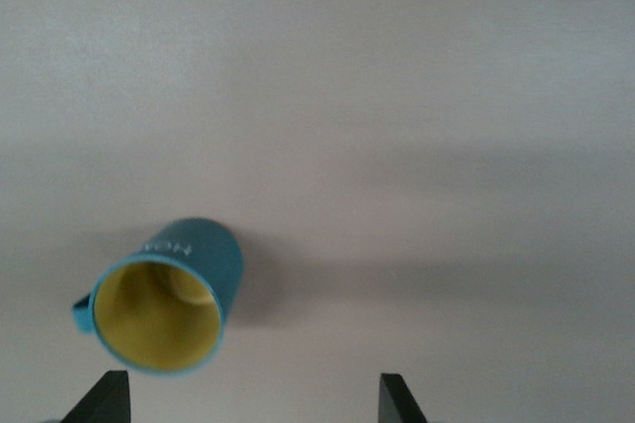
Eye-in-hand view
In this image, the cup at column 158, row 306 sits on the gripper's left.
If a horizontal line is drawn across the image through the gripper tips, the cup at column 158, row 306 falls above it.
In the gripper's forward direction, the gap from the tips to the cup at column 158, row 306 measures 165mm.
